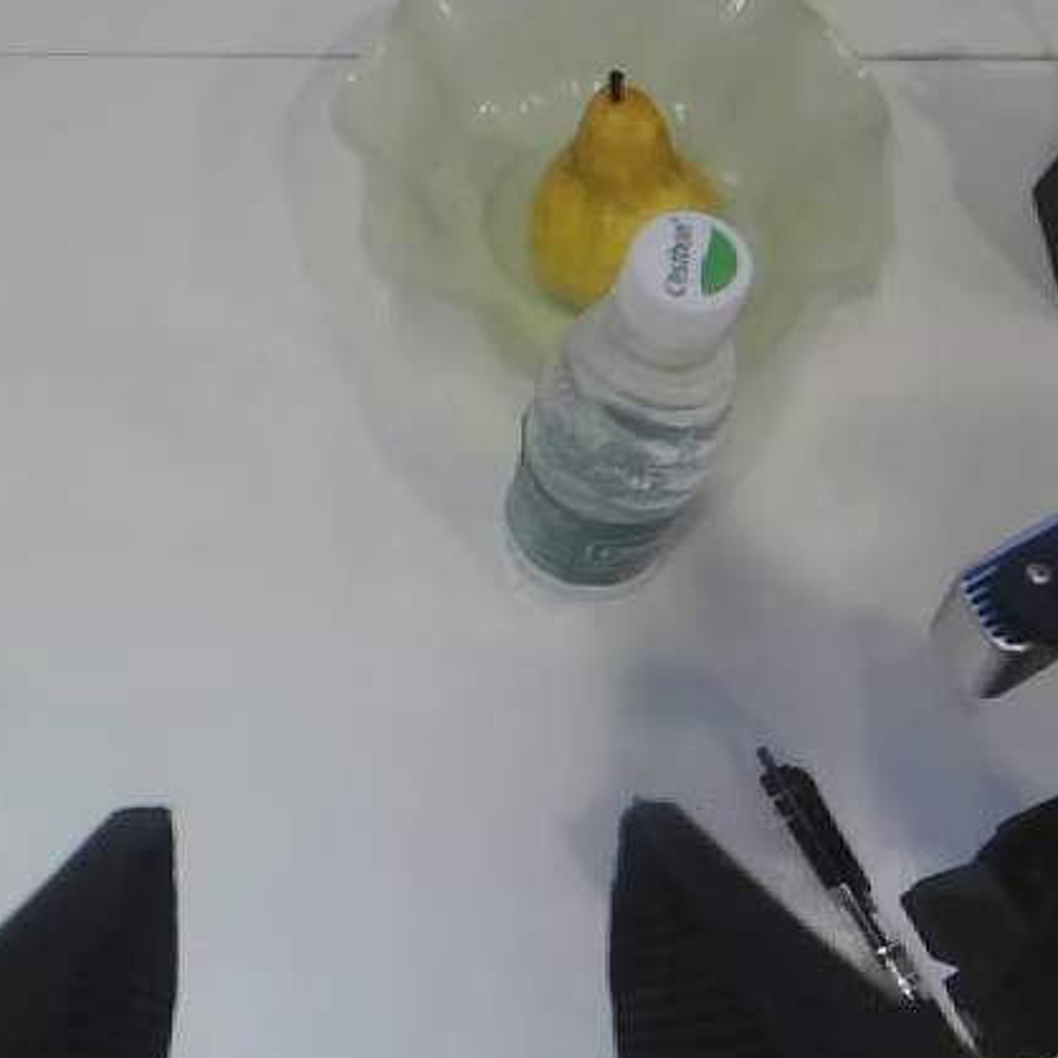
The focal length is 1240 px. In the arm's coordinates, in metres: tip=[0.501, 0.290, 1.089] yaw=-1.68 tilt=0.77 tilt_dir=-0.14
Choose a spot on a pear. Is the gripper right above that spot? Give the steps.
Pear: pixel (601, 201)
Spot straight below the gripper: (349, 1039)
Error right in the image ~ 0.086 m
Error up in the image ~ 0.289 m
Image right, in the arm's axes = (cos(yaw), sin(yaw)) = (cos(-1.68), sin(-1.68)) = (-0.109, -0.994)
Image up, in the arm's axes = (-sin(yaw), cos(yaw)) = (0.994, -0.109)
Move = error right * image right + error up * image up = 0.086 * (-0.109, -0.994) + 0.289 * (0.994, -0.109) = (0.278, -0.117) m
Target = tip + move = (0.501, 0.290) + (0.278, -0.117) = (0.779, 0.173) m
Length of the move = sqrt(0.278**2 + (-0.117)**2) = 0.302 m
Lined up (within 0.02 m)? 0.302 >= 0.02, so no
